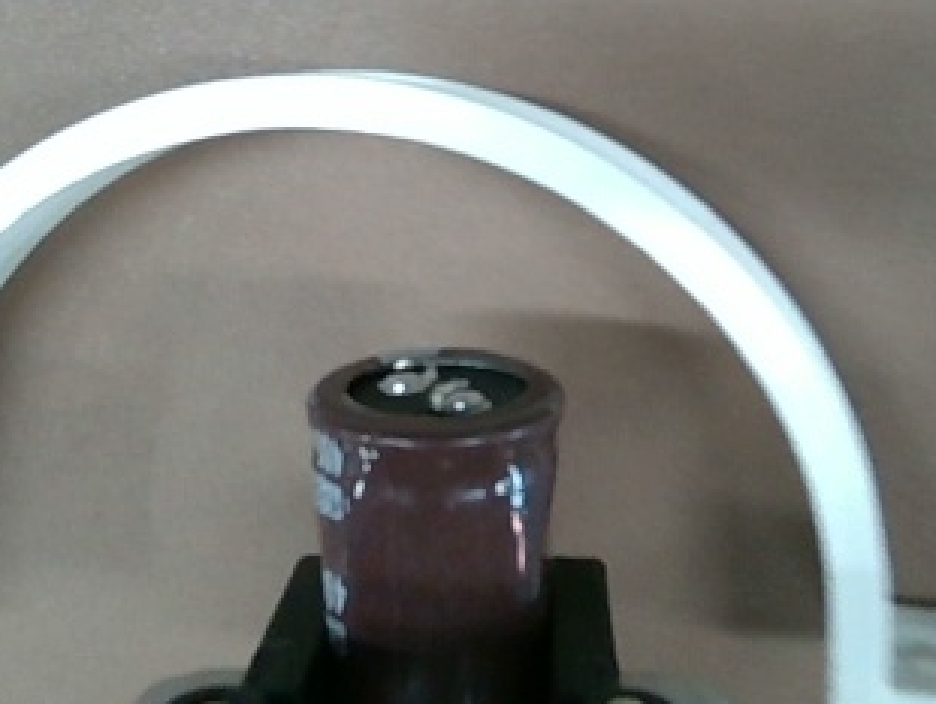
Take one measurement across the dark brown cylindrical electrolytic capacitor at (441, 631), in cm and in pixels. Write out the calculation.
Actual span ~ 2.4 cm
Opposite edges: (330, 631), (541, 631)
Span in the image = 541 - 330 = 211 px
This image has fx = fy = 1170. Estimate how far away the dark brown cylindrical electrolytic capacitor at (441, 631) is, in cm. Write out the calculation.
Distance from the camera = focal length * actual span / span in the image = 1170 * 2.4 / 211 = 13.3 cm
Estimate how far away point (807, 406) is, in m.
0.155
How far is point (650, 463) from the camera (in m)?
0.183
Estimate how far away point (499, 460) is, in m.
0.127
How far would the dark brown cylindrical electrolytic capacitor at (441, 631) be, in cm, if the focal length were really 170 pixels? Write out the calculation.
Distance from the camera = focal length * actual span / span in the image = 170 * 2.4 / 211 = 1.9 cm
